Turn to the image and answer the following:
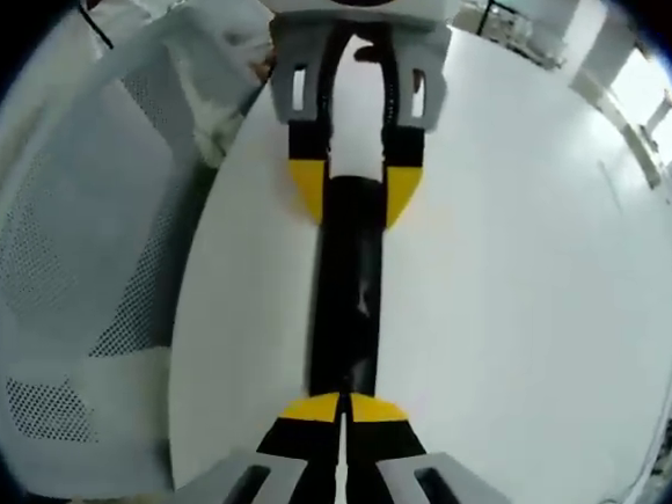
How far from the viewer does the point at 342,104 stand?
0.219 m

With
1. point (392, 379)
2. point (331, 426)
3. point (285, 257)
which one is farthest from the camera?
point (285, 257)

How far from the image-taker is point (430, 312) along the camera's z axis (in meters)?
0.147

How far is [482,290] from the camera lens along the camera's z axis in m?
0.151

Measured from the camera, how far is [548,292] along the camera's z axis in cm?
14.8

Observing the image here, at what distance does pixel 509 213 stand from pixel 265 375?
22.7cm

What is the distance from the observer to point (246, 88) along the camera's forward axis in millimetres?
231

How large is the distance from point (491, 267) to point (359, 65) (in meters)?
0.290

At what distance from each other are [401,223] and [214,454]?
0.705ft

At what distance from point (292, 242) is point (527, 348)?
193 mm

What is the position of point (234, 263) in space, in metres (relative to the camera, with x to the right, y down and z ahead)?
(-0.070, 0.007, 0.160)

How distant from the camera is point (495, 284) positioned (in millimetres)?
152

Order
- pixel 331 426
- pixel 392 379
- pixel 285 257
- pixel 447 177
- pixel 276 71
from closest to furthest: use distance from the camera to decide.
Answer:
pixel 331 426 → pixel 276 71 → pixel 392 379 → pixel 285 257 → pixel 447 177

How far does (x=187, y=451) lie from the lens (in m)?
0.110

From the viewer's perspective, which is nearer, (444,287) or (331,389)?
(331,389)

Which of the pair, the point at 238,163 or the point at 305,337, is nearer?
the point at 305,337

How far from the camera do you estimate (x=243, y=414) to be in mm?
124

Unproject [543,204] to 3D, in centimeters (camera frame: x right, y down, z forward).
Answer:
(20.8, -5.4, 17.9)

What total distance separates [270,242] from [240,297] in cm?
4.2

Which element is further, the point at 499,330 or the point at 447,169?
the point at 447,169

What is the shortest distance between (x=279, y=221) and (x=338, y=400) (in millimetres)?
123

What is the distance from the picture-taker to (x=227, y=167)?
19.2cm

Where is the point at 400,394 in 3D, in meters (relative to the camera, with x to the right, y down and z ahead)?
(0.039, 0.087, 0.129)
